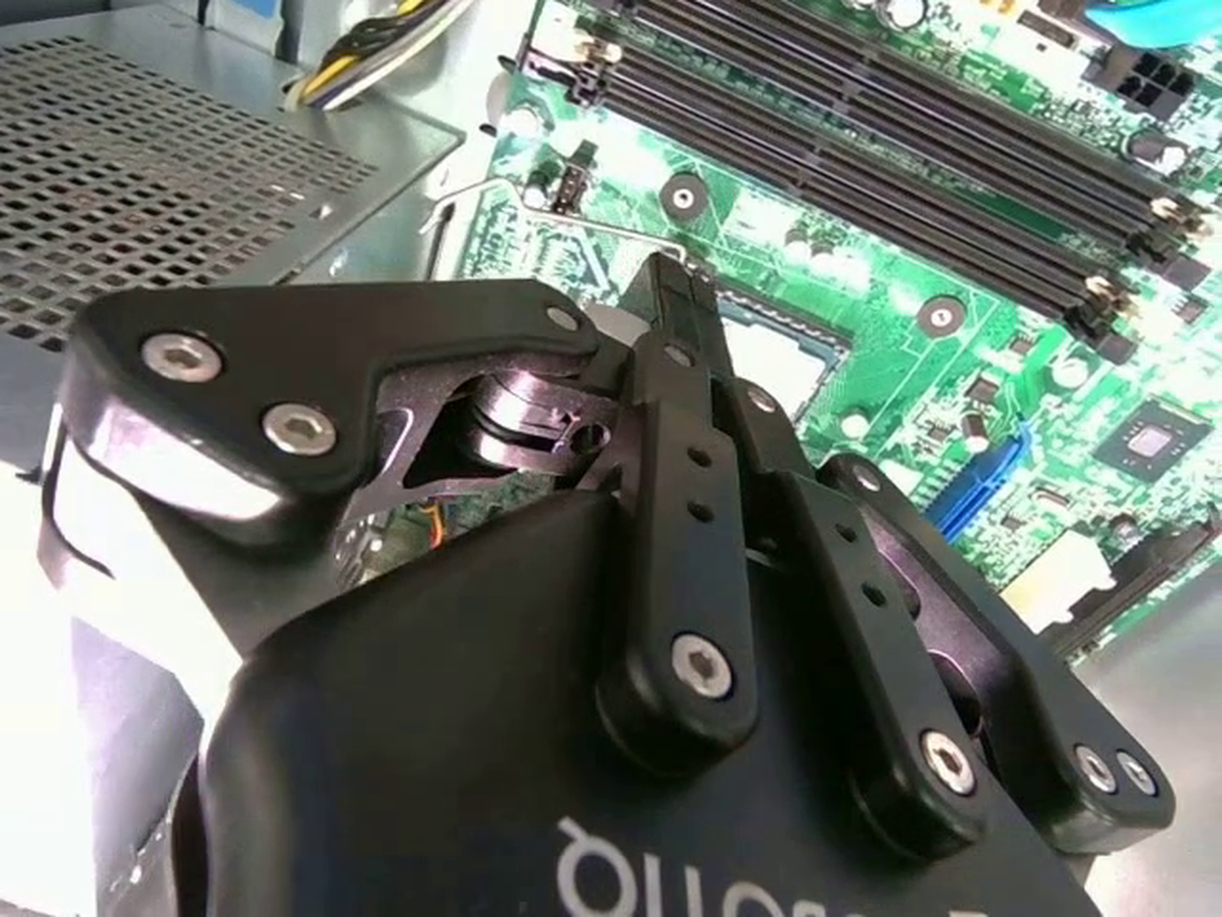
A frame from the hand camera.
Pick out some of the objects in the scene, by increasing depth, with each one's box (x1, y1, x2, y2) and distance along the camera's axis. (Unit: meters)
perforated metal box: [0, 8, 456, 460]; 0.141 m
yellow black cable bundle: [288, 0, 472, 111]; 0.168 m
green motherboard: [460, 0, 1222, 657]; 0.210 m
blue cable connector: [926, 422, 1033, 543]; 0.224 m

